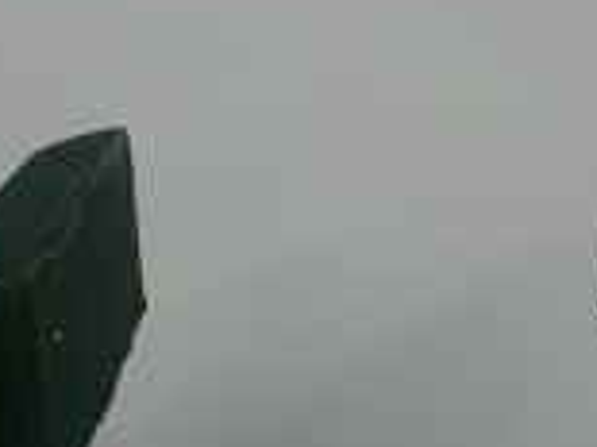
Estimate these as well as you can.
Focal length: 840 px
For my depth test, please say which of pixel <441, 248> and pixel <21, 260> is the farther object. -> Pixel <441, 248>
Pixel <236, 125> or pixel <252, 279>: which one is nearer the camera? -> Pixel <252, 279>
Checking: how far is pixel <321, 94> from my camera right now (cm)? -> 24.2 centimeters
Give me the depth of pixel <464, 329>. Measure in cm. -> 19.1 centimeters
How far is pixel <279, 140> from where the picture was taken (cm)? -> 23.0 centimeters
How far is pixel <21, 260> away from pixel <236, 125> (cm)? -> 16.0 centimeters
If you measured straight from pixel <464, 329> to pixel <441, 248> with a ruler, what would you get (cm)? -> 2.4 centimeters
